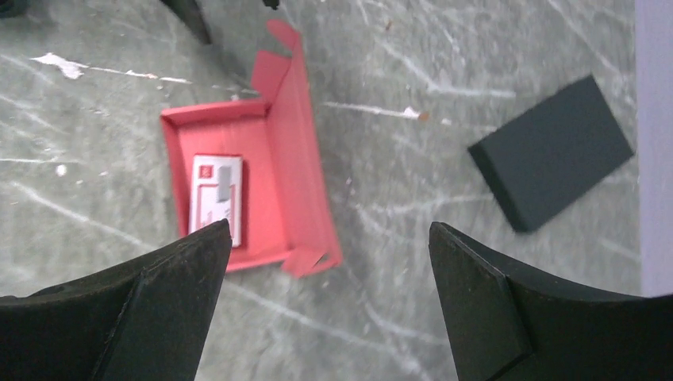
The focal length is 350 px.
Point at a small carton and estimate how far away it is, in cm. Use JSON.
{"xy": [218, 170], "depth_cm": 27.2}
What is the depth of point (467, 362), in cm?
10.7
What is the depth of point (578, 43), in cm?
39.2
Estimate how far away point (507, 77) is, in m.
0.36
